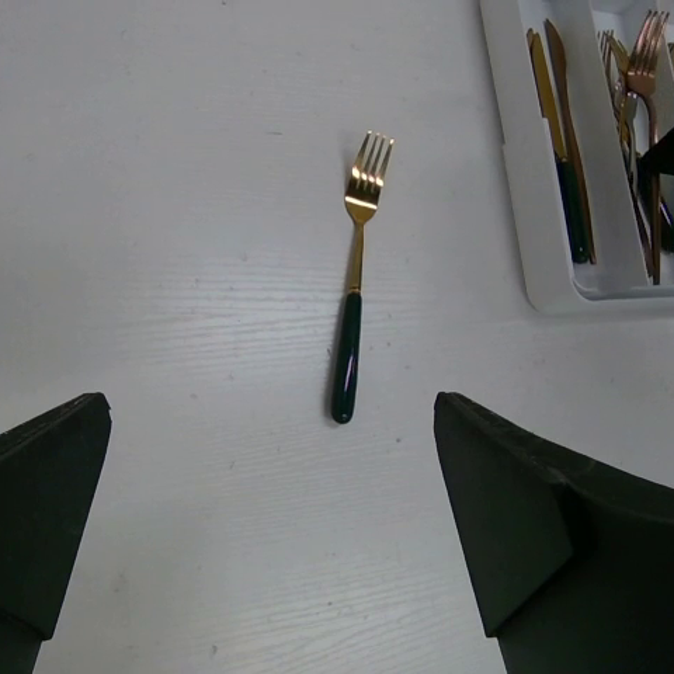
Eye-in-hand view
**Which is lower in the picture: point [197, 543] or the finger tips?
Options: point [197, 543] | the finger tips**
point [197, 543]

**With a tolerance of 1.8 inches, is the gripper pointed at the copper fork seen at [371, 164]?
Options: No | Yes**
No

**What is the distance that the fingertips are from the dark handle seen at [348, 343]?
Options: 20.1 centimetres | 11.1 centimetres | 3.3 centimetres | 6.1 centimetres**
20.1 centimetres

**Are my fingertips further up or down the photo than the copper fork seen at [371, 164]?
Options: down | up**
down

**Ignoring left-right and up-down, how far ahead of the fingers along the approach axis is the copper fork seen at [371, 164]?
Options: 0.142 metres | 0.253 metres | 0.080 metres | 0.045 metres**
0.253 metres

